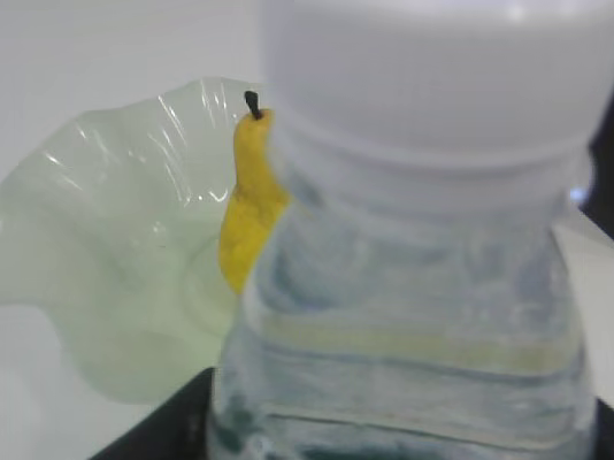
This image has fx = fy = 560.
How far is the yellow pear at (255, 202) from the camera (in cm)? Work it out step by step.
Actual size ≈ 6.8 cm
Opposite edges: (245, 279), (269, 111)
Size in pixels = sqrt((269 - 245)^2 + (279 - 111)^2) = 170 px
Distance from the camera = focal length * actual size / size in pixels = 560 * 6.8 / 170 = 22.4 cm
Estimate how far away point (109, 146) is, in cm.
27.9
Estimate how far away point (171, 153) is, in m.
0.300
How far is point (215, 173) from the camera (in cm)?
31.2
